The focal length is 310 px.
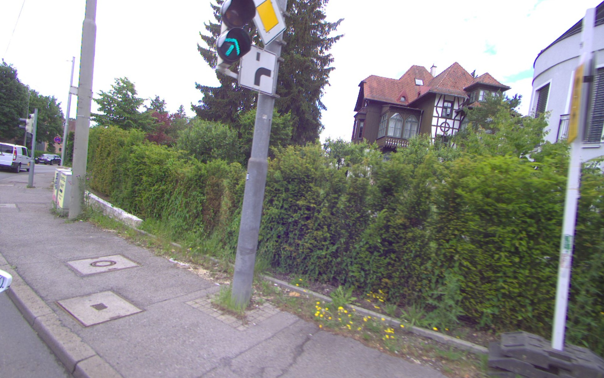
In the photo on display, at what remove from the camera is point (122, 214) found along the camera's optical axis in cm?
784

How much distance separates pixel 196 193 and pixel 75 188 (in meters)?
3.42

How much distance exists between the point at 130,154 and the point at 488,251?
28.7ft

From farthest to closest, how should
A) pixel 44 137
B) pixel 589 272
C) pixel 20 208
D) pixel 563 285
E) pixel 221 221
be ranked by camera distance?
pixel 44 137 → pixel 20 208 → pixel 221 221 → pixel 589 272 → pixel 563 285

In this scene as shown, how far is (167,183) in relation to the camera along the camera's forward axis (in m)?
7.35

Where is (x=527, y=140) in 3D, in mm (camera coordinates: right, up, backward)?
(5852, 1429, -8121)

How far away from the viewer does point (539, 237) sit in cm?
323

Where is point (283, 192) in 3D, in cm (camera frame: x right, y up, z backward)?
(-31, 7, -497)

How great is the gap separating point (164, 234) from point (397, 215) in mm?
4721

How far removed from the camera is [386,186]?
410cm

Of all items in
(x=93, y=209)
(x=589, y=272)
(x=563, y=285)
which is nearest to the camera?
(x=563, y=285)

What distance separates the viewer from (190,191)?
6613 millimetres

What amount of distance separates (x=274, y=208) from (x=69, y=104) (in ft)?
82.4

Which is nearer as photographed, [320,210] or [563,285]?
[563,285]

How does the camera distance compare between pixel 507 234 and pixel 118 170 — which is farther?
pixel 118 170

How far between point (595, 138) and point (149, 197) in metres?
7.91

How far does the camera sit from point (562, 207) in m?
3.14

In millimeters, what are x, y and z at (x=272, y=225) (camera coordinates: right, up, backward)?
(-501, -433, -5026)

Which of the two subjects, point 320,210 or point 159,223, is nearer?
point 320,210

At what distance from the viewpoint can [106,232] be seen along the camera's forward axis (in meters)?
6.66

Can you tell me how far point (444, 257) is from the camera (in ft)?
12.0

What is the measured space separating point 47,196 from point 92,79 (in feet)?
22.3

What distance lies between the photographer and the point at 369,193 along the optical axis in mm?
4513
